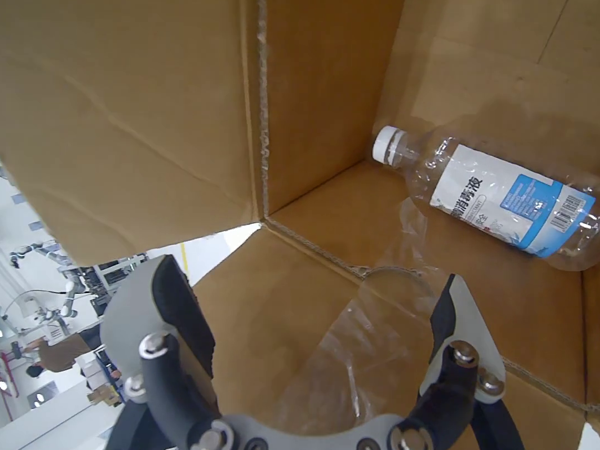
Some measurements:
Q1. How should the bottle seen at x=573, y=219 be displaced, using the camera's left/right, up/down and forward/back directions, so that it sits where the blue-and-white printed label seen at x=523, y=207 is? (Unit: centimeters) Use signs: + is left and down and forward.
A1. 2.5, -1.0, 1.4

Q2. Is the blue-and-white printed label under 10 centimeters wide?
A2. yes

